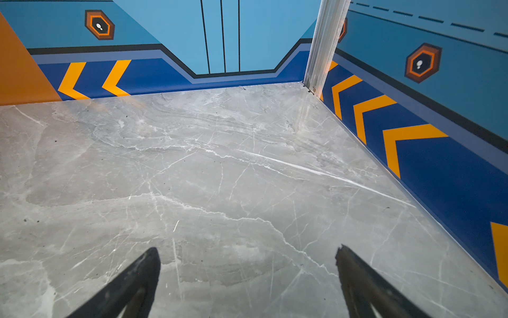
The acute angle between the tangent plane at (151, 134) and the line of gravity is 90 deg.
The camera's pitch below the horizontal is 45 deg.
